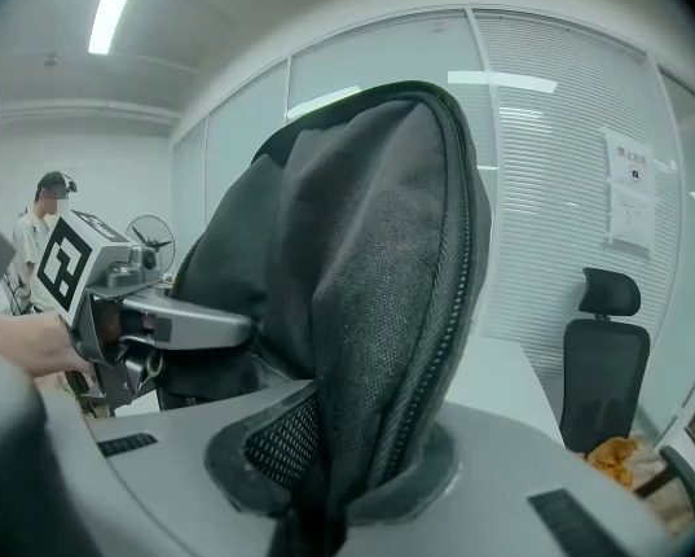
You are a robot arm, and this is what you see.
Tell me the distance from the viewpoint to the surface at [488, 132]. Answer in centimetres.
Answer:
Roughly 57.3 centimetres.
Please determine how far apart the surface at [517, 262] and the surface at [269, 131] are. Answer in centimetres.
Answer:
Around 145.3 centimetres, point to point.
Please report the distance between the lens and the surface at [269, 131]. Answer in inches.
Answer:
I'd estimate 38.8 inches.
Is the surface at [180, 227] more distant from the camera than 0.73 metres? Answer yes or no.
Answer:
Yes.
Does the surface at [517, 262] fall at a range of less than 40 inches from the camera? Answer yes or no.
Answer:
Yes.
